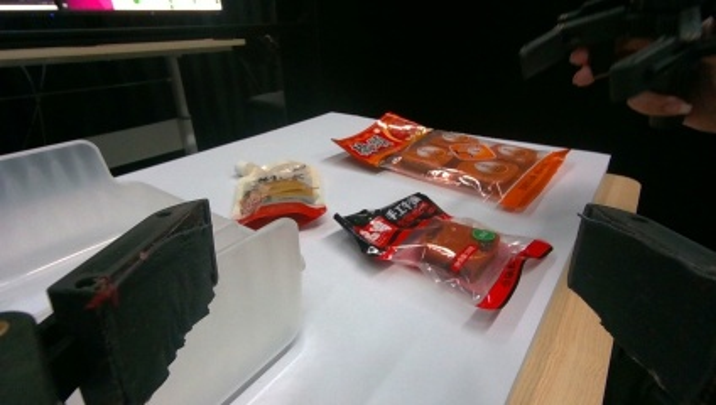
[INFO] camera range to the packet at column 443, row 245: 277mm
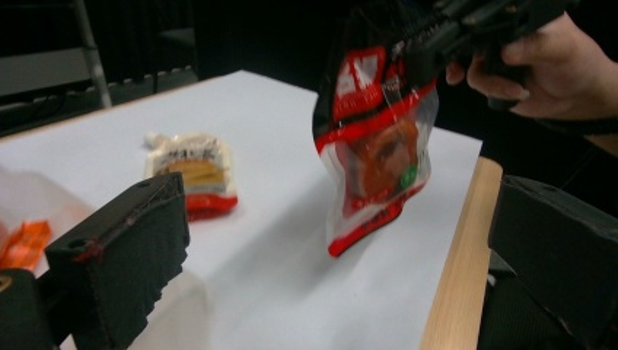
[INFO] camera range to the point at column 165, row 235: 78mm
